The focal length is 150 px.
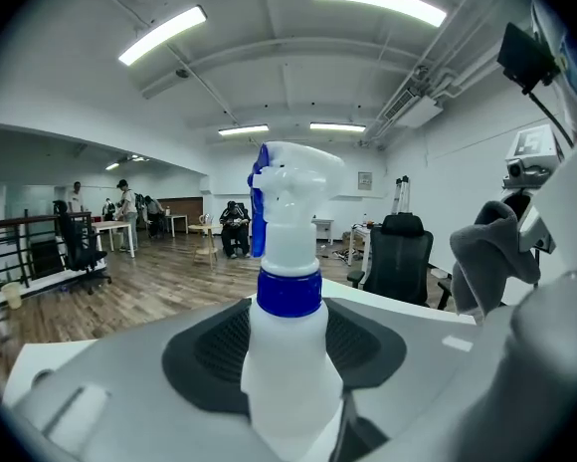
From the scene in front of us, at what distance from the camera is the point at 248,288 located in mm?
1827

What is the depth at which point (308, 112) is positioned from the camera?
287.4 centimetres

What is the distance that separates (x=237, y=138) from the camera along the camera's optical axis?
3.907 metres

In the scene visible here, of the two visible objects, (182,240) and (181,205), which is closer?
(182,240)

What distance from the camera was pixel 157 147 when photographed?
2396 millimetres

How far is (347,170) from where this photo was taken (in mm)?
4062

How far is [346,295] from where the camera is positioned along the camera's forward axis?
1.437 feet

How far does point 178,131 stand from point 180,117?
377mm

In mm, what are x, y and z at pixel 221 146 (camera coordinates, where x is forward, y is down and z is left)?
(4254, -2749, 2189)

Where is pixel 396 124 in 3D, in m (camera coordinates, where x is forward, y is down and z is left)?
(2.297, -2.155, -2.232)

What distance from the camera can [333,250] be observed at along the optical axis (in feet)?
11.831

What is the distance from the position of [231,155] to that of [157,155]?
225.3 centimetres

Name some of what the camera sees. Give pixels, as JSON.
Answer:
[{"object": "translucent blue-collared spray bottle", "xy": [288, 374]}]

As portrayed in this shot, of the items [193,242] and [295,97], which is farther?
[193,242]

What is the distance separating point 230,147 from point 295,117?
238.4cm

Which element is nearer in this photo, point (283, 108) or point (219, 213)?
point (283, 108)

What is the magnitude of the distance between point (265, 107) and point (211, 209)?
3435mm

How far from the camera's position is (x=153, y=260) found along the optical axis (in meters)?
2.267
